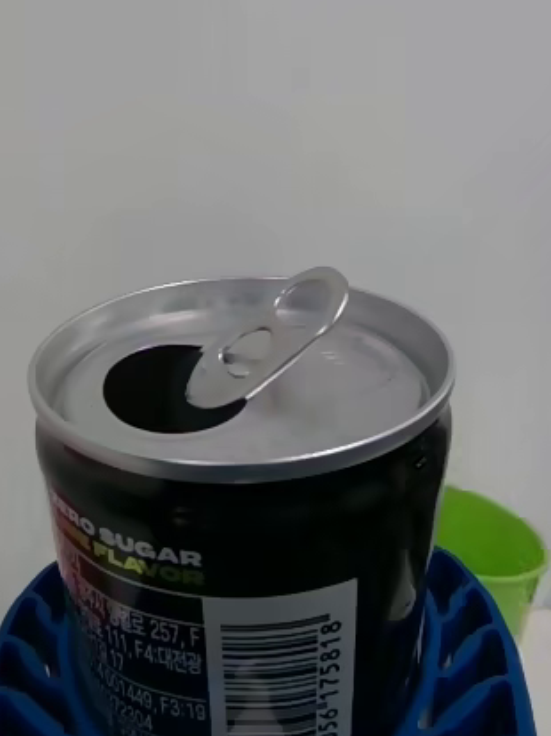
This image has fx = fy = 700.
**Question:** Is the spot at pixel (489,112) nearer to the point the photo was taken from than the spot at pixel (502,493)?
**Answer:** Yep.

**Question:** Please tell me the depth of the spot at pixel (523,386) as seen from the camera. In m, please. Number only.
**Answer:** 0.664

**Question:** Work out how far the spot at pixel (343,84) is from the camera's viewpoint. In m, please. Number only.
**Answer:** 0.445

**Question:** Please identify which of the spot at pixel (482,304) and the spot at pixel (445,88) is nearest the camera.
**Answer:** spot at pixel (445,88)

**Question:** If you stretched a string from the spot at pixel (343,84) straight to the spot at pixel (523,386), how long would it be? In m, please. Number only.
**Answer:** 0.352

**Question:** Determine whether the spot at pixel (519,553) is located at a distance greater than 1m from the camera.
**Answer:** Nope.

